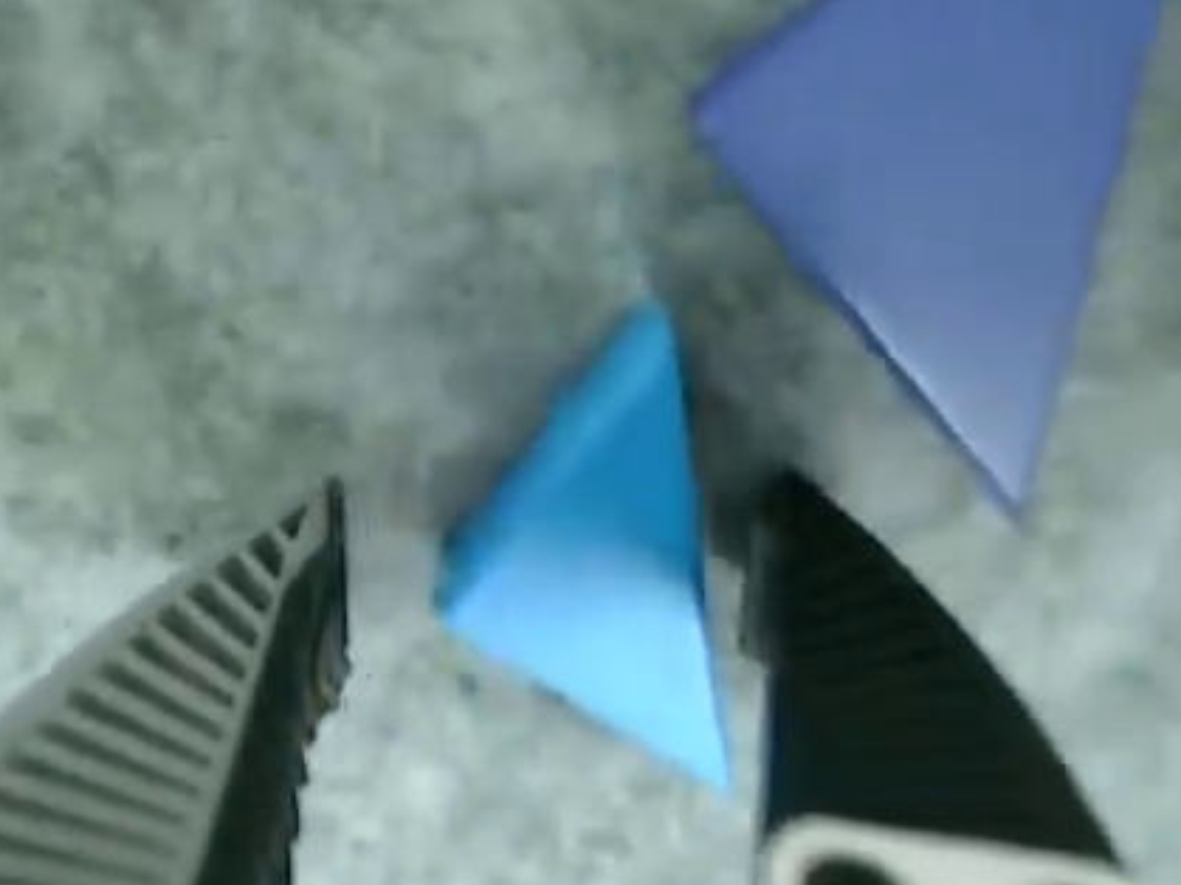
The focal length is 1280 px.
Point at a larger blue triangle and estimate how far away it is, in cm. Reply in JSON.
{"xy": [987, 131], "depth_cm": 10.2}
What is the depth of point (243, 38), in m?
0.100
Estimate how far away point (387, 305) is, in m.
0.108
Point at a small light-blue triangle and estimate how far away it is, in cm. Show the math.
Pixel: (598, 565)
Edges: (441, 570), (702, 545)
Apparent size = sqrt((702 - 441)^2 + (570 - 545)^2) = 262 px
Physical size ≈ 2.3 cm
Distance = focal length * physical size / apparent size = 1280 * 2.3 / 262 = 11.2 cm
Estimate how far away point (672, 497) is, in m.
0.108
